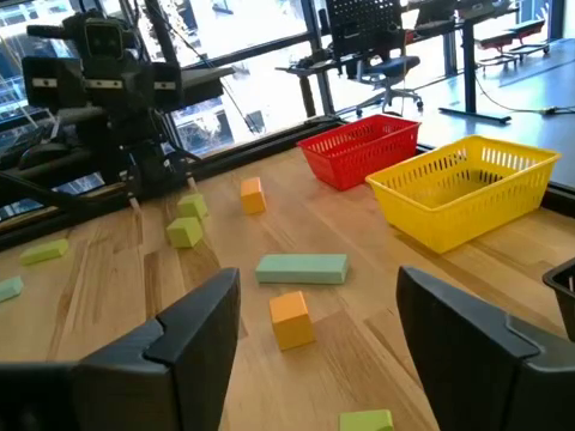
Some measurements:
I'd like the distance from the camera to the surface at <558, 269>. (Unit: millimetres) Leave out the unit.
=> 242
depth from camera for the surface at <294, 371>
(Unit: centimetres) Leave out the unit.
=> 28.6
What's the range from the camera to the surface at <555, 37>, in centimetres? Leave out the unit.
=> 430.0
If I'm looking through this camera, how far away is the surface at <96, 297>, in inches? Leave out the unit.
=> 17.4
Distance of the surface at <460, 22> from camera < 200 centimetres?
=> no
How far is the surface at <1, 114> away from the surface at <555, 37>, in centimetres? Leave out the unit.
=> 558.3
